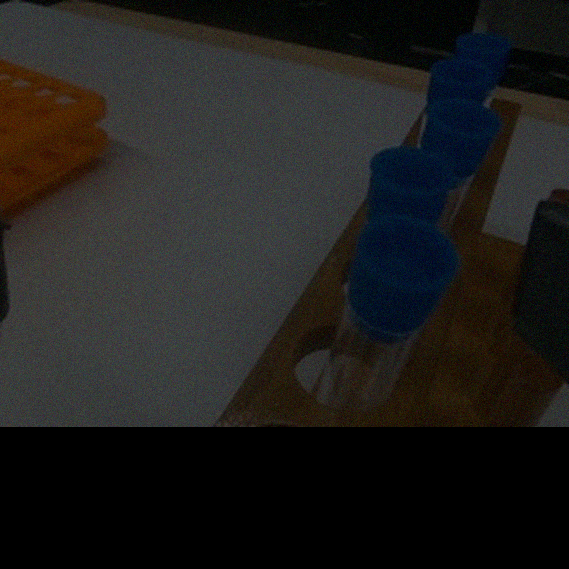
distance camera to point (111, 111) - 396 mm
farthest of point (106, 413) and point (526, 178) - point (526, 178)
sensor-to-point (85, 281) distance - 249 mm
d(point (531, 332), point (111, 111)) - 369 mm
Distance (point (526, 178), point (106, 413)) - 281 mm
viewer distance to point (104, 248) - 270 mm
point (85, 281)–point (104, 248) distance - 26 mm
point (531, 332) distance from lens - 87 mm
